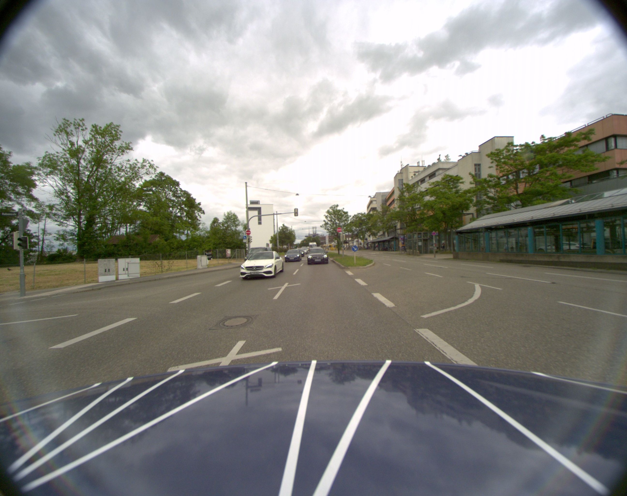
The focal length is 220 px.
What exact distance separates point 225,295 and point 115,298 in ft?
15.3

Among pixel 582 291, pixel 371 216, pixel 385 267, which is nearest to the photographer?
pixel 582 291

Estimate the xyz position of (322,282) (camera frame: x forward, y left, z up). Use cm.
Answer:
(893, -30, -132)

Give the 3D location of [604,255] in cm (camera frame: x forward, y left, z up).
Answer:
(1218, -1600, -27)

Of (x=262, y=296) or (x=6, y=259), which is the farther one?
(x=6, y=259)

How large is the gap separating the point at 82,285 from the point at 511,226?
33.1m

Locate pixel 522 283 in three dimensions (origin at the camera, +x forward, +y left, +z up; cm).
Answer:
(785, -742, -119)

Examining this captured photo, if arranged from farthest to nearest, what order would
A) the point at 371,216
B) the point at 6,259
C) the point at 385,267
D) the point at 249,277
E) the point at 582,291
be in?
the point at 371,216, the point at 6,259, the point at 385,267, the point at 249,277, the point at 582,291

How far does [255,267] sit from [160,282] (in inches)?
279

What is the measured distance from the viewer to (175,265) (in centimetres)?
2221

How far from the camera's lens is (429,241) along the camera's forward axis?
3423 cm

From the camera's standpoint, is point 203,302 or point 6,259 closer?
point 203,302

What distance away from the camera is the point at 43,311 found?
736 centimetres

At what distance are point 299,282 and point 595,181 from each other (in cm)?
3587

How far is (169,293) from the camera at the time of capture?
9210 millimetres

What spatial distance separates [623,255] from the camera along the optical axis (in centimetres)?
1154

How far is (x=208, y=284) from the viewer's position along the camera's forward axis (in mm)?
10934

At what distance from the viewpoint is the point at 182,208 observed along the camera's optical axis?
1765 inches

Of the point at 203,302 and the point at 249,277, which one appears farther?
the point at 249,277

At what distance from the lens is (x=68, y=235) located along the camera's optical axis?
22.9m

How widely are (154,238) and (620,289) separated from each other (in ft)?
145

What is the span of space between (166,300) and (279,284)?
4315 millimetres

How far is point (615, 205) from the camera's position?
12040 millimetres
